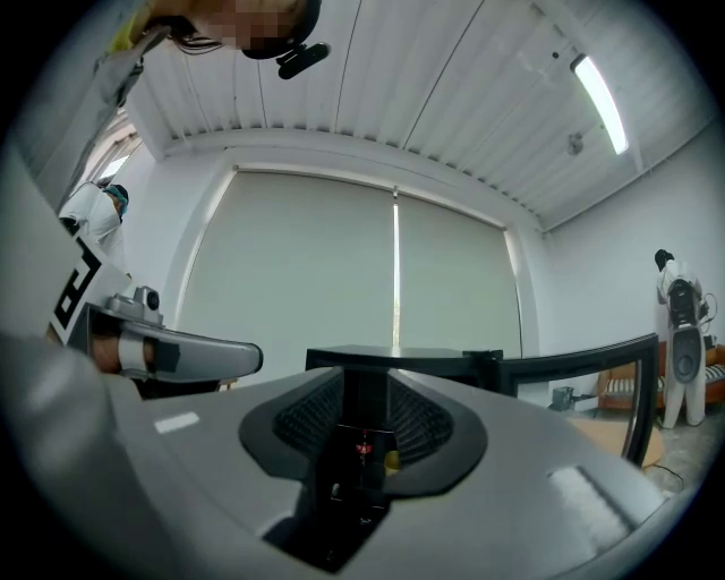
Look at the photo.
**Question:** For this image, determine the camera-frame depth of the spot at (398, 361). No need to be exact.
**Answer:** 0.3 m.

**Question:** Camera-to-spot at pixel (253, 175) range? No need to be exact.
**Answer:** 1.4 m.

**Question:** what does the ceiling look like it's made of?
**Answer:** corrugated metal panels

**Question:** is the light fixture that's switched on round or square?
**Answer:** long

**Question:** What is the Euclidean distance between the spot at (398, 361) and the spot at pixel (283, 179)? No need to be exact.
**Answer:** 1.9 m.

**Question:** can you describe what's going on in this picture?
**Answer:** it's a fisheye view looking up from low down inside a white room, with a grey device with black parts filling the foreground. someone leans in at the top left, and two more figures in white stand farther back on either side. large pale blinds cover the far wall, and a light strip glows overhead.

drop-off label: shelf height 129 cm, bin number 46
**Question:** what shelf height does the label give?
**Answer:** 129 cm

